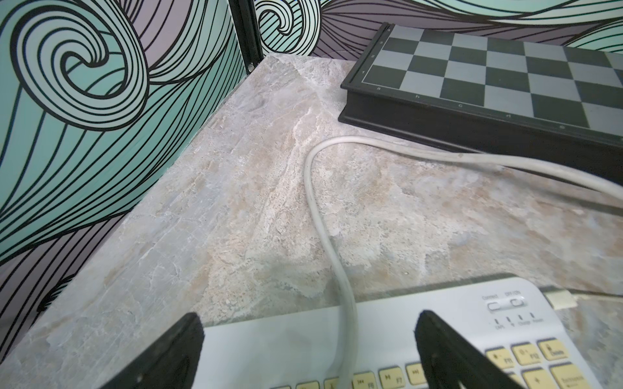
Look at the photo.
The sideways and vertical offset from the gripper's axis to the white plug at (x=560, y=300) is 18 cm to the right and 4 cm down.
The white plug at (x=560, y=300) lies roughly 19 cm from the fingertips.
